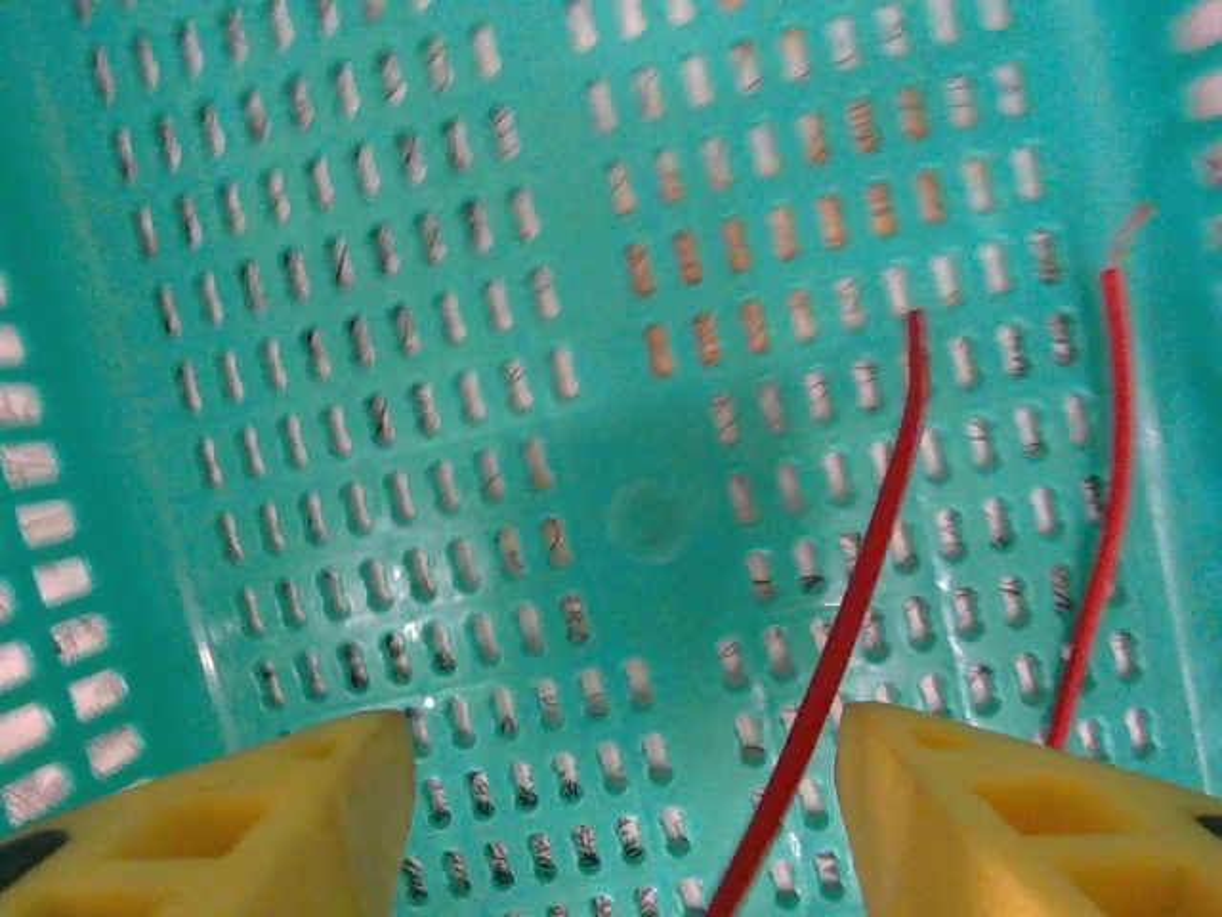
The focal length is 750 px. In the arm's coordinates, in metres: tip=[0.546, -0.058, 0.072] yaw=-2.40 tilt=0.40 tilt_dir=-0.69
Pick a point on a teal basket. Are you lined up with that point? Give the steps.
Teal basket: pixel (451, 342)
Spot straight below the gripper: (637, 633)
Offset right in the picture ≈ -0.034 m
Offset up in the picture ≈ 0.056 m
Picture right, in the arm's axes = (cos(yaw), sin(yaw)) = (cos(-2.40), sin(-2.40)) = (-0.737, -0.675)
Picture up, in the arm's axes = (-sin(yaw), cos(yaw)) = (0.675, -0.737)
Move = offset right × picture right + offset up × picture up = -0.034 × (-0.737, -0.675) + 0.056 × (0.675, -0.737) = (0.063, -0.018) m
Target = tip + move = (0.546, -0.058) + (0.063, -0.018) = (0.609, -0.076) m
Length of the move = √(0.063² + (-0.018)²) = 0.066 m
Lined up (within 0.02 m)? 0.066 ≥ 0.02, so no
